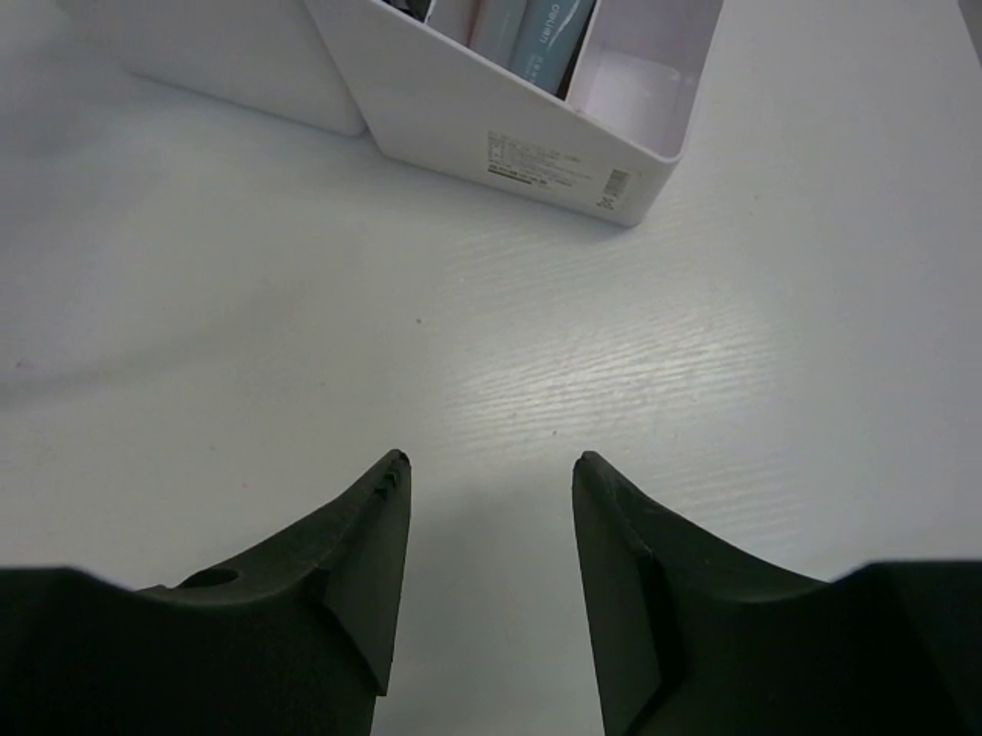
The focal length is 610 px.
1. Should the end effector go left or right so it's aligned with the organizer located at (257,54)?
left
